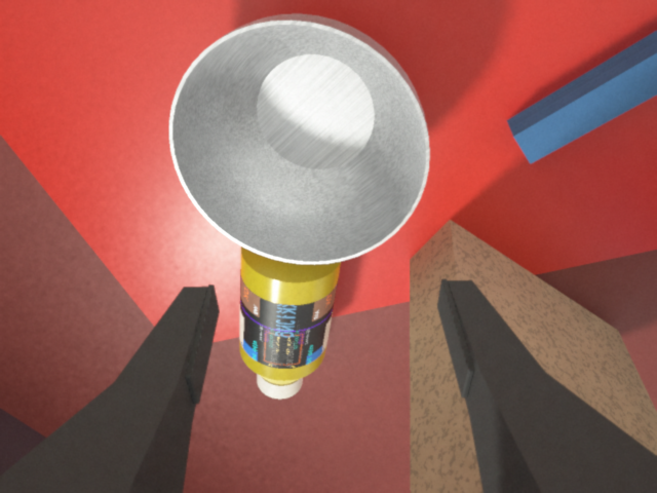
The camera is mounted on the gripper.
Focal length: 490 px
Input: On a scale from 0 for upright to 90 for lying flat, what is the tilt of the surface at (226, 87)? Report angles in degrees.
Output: 38
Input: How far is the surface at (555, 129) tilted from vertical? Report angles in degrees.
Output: 90
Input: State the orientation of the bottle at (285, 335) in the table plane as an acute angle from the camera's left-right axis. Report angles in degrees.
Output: 83
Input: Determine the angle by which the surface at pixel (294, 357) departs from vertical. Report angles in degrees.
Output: 68
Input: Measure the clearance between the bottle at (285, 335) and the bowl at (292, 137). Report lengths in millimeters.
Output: 12
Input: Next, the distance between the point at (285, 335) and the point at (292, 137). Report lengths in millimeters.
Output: 103
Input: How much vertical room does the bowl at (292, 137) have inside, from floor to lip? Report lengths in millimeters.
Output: 49
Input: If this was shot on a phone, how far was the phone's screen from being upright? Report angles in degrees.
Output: 53
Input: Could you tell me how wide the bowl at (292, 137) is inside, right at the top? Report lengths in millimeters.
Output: 104
